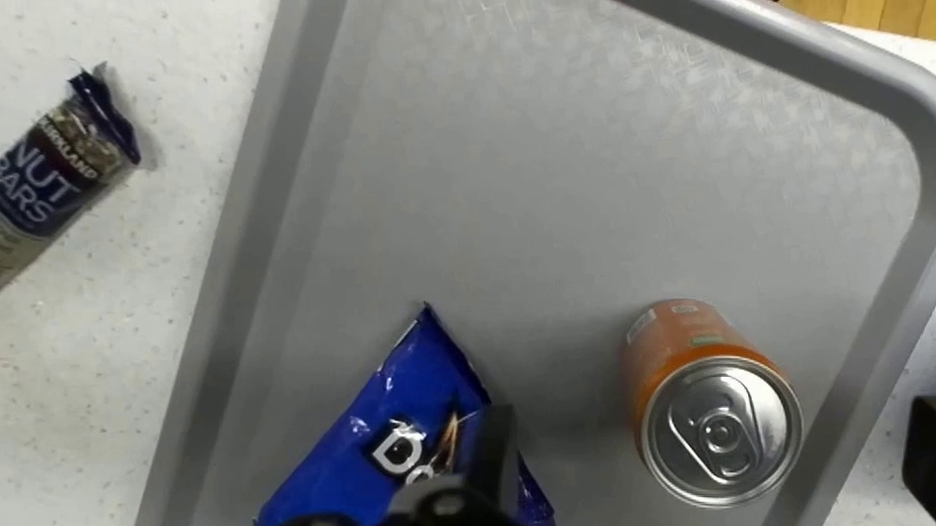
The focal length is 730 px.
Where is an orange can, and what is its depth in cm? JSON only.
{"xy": [716, 417], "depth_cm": 23.9}
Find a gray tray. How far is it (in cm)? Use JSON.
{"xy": [526, 160], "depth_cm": 32.2}
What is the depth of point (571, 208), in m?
0.327
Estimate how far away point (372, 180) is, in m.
0.325
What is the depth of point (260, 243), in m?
0.325
